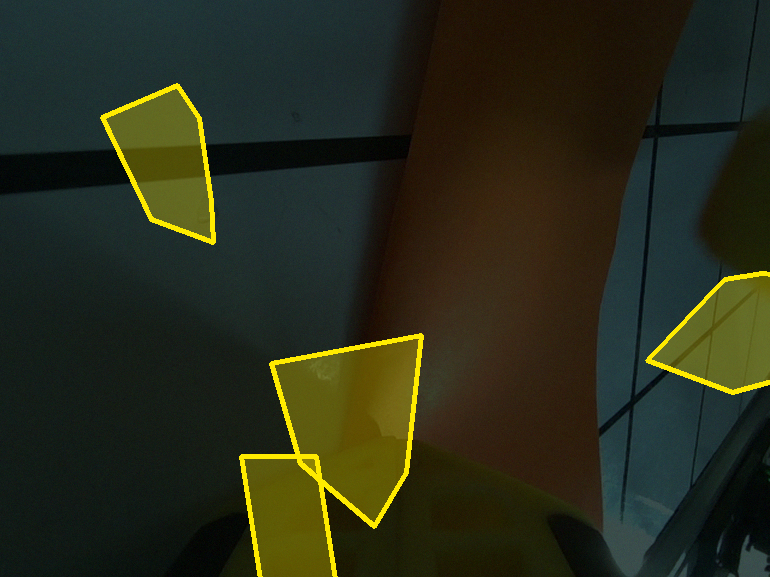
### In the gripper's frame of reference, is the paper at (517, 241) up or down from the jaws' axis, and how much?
Up 1.4 inches

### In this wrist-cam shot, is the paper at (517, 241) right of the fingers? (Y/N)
Y

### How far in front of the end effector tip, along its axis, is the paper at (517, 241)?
~1.3 inches

